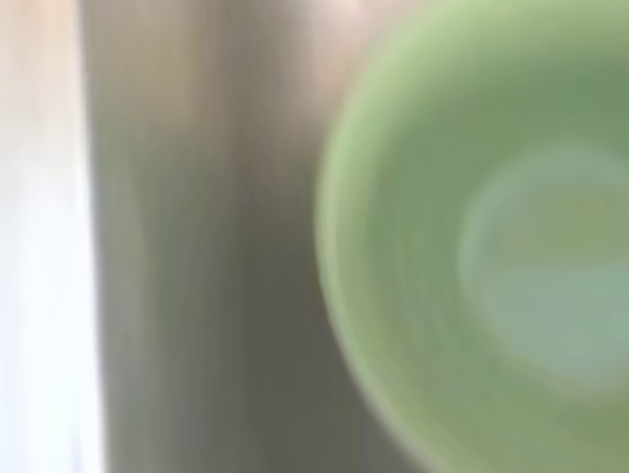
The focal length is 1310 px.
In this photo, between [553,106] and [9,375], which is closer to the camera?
[9,375]

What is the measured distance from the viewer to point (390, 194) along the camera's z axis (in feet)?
1.150

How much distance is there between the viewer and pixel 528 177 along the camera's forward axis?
394 mm

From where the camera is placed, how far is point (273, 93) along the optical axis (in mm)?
406

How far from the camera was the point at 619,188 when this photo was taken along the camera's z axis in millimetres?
395

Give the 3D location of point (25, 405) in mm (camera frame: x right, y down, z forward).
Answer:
(-45, 27, 213)

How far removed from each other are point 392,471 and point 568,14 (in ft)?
0.479

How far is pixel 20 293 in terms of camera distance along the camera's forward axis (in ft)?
0.704

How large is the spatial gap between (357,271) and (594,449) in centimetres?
8.6

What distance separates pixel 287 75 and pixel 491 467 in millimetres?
144

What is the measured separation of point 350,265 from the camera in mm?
328

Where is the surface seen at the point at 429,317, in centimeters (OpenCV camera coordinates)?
(3.2, 2.3, 36.7)

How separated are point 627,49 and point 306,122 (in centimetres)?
10.3

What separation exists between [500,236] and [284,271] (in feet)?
0.218

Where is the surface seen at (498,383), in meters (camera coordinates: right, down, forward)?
(0.053, 0.043, 0.380)

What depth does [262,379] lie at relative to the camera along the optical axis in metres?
0.399

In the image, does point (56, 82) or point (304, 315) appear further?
point (304, 315)

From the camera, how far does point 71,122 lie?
0.217m

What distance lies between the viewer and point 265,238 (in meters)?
0.401

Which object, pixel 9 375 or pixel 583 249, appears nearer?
pixel 9 375

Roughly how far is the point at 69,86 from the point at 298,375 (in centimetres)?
19.7
